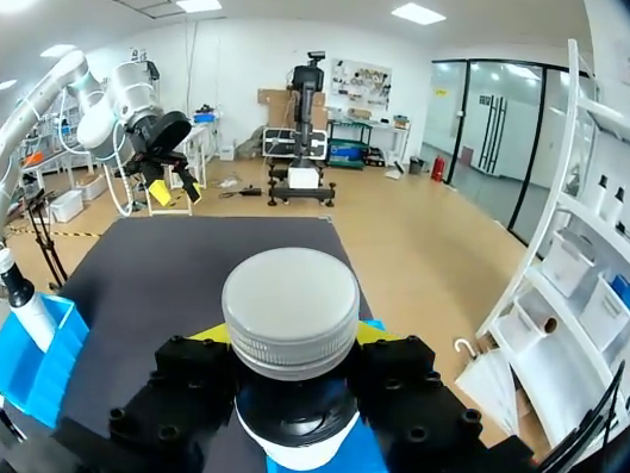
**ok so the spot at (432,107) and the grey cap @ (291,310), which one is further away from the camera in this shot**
The spot at (432,107)

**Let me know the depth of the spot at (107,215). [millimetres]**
1951 mm

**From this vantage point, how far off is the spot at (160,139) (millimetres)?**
352 mm

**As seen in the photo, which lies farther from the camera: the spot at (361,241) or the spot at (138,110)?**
The spot at (361,241)

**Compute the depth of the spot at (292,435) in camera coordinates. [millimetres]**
78 mm

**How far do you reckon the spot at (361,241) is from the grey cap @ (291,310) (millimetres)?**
2119 mm

